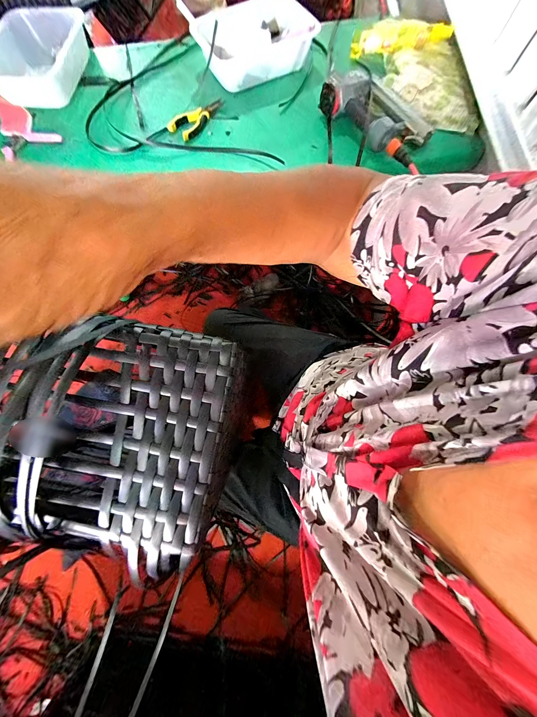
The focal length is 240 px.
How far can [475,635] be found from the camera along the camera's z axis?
0.126m

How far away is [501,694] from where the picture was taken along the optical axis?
0.115 meters

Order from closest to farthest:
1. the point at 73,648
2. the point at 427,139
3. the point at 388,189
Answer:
the point at 388,189, the point at 427,139, the point at 73,648

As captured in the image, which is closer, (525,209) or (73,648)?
(525,209)

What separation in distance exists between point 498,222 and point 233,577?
0.992 metres

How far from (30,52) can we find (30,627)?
5.390 feet

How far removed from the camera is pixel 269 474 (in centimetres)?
42.3

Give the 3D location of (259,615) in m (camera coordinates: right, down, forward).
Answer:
(-0.027, 0.777, 0.736)

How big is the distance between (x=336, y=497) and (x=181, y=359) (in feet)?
0.640

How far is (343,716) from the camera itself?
0.159m

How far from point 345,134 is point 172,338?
666 millimetres

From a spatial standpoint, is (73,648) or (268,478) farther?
(73,648)

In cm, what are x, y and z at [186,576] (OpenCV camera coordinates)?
(-24.9, 66.2, 73.9)

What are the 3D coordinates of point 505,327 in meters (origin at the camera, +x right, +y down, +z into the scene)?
(0.148, -0.020, 0.152)

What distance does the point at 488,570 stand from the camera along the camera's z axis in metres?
0.124

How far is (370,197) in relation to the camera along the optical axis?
0.662 ft

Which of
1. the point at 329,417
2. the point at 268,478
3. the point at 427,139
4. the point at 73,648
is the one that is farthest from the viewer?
the point at 73,648

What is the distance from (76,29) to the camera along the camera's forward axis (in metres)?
0.628

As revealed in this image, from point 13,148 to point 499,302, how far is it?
38.97 inches

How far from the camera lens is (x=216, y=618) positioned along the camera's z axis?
0.724m

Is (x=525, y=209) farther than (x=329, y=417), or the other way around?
(x=329, y=417)

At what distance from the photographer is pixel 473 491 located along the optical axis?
136 mm

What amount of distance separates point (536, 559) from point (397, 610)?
108mm
